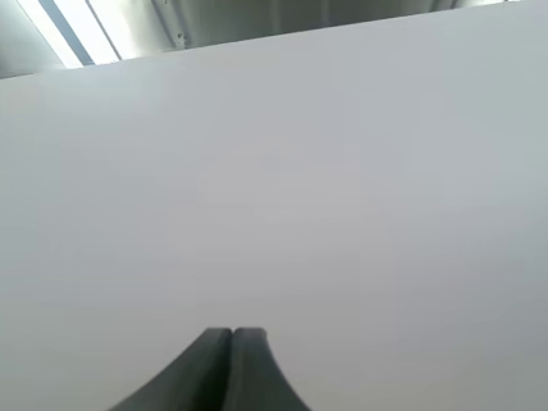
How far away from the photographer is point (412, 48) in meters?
0.57

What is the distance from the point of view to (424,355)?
47.8 centimetres

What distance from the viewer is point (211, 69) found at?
59.5cm

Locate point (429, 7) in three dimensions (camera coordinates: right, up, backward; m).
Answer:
(0.646, 0.824, -2.074)

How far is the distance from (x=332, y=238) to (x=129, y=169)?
24.0 cm

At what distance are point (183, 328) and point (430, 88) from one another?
374mm

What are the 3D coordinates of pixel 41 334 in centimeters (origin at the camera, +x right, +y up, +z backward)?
(-24.2, -13.5, -51.7)

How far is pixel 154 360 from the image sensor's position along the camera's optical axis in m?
0.50

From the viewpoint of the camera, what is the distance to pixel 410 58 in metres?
0.57

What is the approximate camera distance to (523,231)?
1.663ft

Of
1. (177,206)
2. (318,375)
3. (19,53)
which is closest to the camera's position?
(318,375)

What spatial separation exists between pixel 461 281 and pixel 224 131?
303 mm

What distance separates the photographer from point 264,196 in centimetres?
54.3

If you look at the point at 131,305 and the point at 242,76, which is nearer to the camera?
the point at 131,305

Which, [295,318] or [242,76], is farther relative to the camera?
[242,76]

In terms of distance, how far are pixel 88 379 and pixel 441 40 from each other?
0.53m

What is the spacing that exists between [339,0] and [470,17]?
1.56m

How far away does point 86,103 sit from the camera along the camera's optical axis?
59.5cm

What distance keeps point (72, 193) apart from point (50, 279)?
0.10 m

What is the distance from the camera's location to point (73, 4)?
78.52 inches

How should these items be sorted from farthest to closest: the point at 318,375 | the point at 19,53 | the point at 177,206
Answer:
the point at 19,53 > the point at 177,206 > the point at 318,375

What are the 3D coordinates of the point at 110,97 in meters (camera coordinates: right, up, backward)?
(-0.192, 0.126, -0.596)
